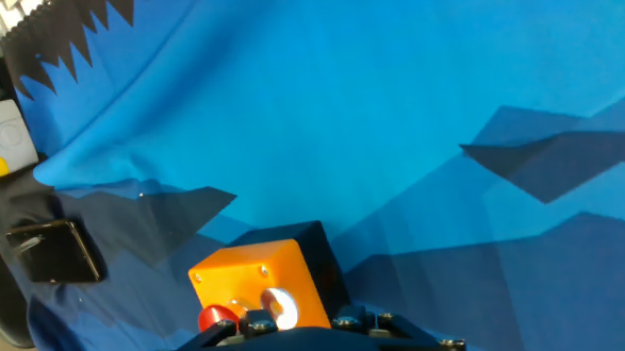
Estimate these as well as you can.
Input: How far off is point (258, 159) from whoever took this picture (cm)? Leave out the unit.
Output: 35.3
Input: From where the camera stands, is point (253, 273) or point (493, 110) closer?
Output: point (493, 110)
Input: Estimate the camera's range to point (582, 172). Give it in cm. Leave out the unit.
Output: 24.2
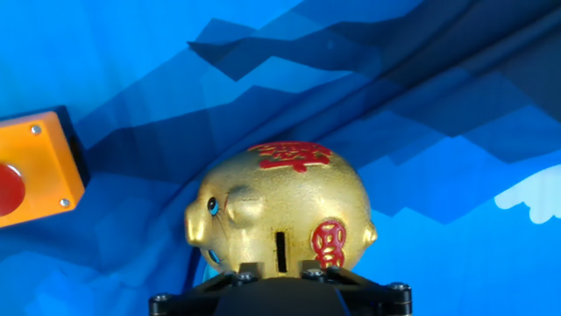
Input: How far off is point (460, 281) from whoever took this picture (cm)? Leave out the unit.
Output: 51.5
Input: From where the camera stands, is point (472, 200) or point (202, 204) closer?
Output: point (202, 204)
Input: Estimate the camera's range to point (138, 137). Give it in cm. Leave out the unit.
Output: 36.5
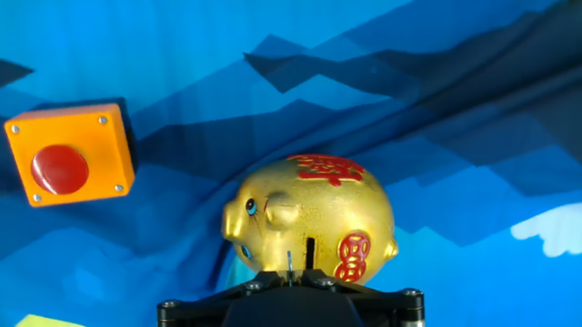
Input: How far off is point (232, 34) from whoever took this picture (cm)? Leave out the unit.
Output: 38.1
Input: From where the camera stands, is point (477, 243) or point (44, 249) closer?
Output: point (44, 249)
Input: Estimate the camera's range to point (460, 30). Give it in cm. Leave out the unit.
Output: 41.9
